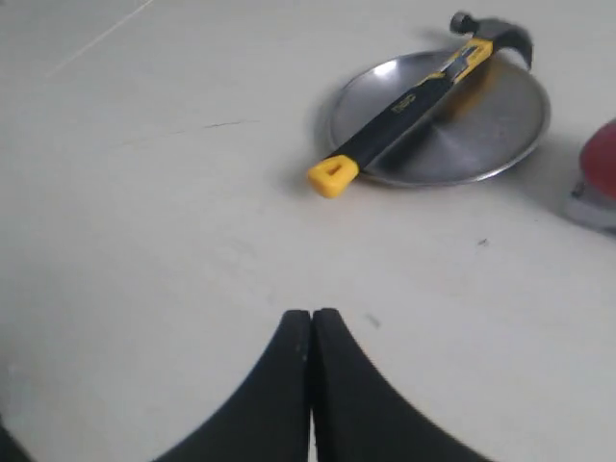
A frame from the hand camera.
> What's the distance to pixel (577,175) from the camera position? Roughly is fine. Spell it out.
Thirty-eight centimetres.
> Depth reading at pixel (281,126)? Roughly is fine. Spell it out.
Fifty-two centimetres.
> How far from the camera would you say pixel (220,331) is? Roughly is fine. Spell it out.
Thirty-eight centimetres.
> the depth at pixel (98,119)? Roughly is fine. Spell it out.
Sixty-three centimetres.
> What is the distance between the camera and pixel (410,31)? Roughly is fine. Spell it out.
Fifty-seven centimetres.
